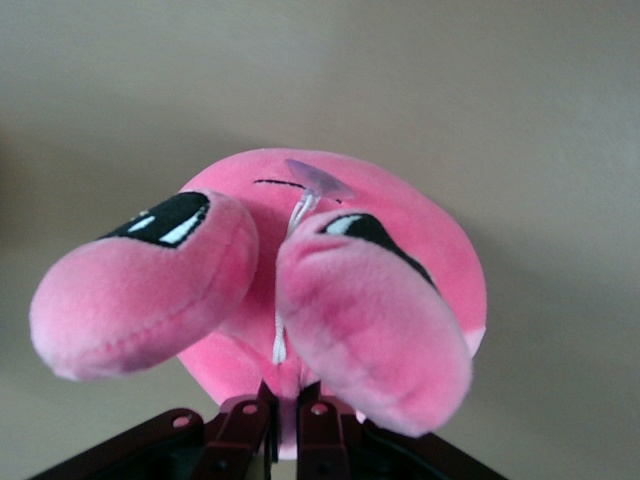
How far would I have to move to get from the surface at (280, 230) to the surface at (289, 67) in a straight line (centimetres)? 17.3 centimetres.
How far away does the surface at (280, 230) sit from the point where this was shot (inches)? 5.2 inches.
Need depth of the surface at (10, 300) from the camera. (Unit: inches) 13.9 inches.
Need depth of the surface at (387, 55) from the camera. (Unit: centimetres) 25.2 centimetres.
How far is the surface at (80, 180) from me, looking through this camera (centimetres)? 30.8 centimetres.
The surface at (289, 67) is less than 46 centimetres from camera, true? Yes.
